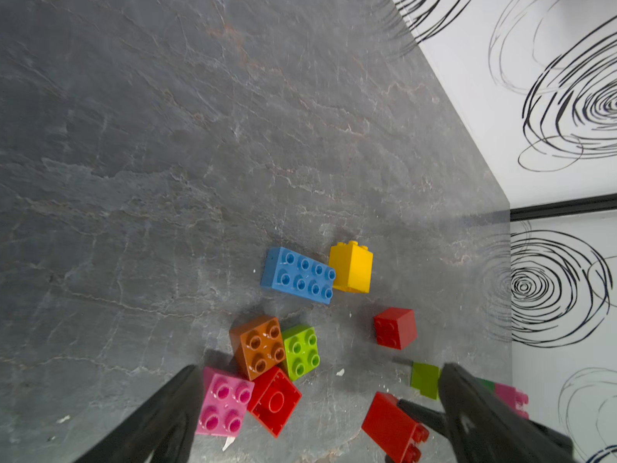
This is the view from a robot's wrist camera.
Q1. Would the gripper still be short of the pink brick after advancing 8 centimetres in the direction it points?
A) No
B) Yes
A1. A) No

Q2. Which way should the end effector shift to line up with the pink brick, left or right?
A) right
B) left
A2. B) left

